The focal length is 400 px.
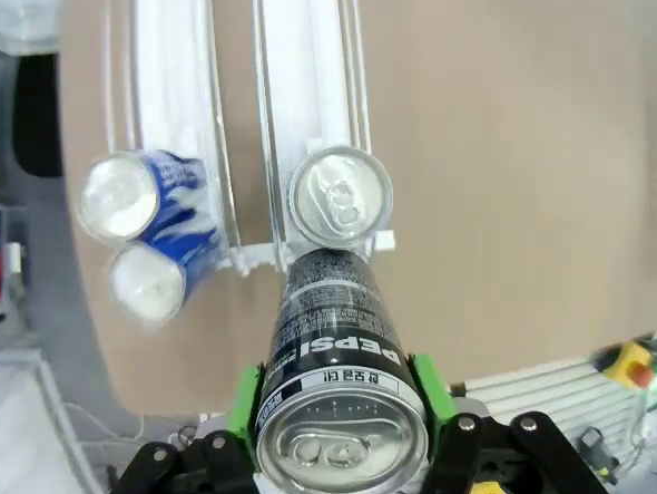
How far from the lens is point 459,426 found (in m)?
0.10

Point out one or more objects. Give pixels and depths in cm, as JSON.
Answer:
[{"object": "Pepsi can", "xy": [327, 337], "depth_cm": 12.5}, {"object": "rack", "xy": [312, 70], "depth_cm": 32.6}]

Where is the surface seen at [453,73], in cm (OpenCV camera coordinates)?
(11.6, -16.3, 34.1)

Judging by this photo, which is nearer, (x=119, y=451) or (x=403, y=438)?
(x=403, y=438)

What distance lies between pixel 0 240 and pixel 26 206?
0.616 feet

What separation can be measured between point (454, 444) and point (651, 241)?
0.50m

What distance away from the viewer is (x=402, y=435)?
10.8 centimetres

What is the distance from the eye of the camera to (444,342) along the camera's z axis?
1.313 feet

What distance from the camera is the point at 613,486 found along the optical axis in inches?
26.67

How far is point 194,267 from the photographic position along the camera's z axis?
24.4 cm

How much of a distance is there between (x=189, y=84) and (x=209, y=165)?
0.07 m

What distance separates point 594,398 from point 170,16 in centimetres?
87.2

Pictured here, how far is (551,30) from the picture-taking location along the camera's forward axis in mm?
337

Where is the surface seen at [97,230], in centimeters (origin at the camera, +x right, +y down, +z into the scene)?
(-13.3, -1.1, 20.6)

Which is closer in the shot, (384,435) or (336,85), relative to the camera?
(384,435)

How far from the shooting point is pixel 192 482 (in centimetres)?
9.2

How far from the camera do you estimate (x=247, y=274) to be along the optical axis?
14.23 inches

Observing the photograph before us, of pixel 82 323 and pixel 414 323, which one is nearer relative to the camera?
pixel 414 323
